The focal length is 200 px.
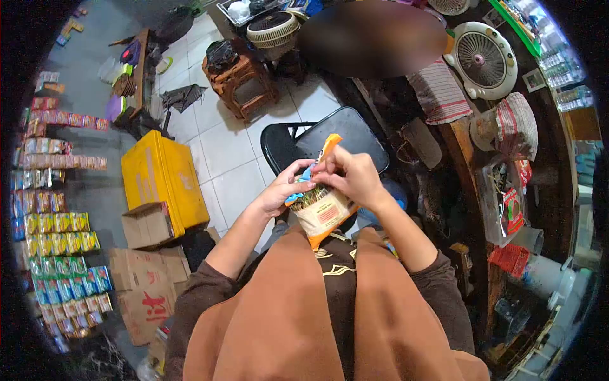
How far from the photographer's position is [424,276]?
28.2cm

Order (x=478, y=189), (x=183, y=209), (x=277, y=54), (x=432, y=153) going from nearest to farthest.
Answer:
(x=478, y=189) < (x=432, y=153) < (x=277, y=54) < (x=183, y=209)

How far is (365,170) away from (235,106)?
3.603 feet

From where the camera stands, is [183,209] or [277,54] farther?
[183,209]

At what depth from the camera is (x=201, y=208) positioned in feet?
4.319

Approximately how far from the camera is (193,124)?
1.413m

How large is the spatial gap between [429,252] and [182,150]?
156.2cm

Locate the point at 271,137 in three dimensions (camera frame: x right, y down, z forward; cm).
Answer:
(-12.8, -20.0, 63.1)

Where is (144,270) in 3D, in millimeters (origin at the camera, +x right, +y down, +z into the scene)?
(-1103, 494, 882)

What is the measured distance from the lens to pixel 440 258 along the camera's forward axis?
29.7cm

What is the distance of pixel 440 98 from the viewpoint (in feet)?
1.471

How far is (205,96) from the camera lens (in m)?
1.386

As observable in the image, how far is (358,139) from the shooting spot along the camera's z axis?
0.930 meters

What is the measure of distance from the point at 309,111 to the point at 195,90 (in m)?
1.115

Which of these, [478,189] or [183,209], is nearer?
[478,189]

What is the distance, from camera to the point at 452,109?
450mm

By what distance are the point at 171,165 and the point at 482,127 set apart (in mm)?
1589

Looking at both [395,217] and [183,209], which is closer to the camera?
[395,217]

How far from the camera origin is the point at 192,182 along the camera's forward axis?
1271mm

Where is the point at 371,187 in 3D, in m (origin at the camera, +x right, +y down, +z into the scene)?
(0.090, -0.013, 0.275)

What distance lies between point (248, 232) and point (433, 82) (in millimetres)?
665

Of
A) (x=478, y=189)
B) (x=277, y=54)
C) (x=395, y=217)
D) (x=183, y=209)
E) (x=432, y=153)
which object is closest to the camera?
(x=395, y=217)

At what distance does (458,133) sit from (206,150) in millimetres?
1645
